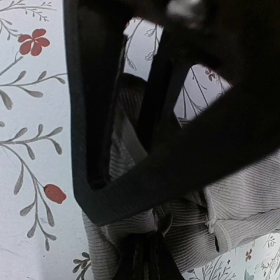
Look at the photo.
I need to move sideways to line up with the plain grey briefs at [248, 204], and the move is 71 mm right.
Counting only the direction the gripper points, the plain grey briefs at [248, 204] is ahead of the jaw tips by 26 mm.
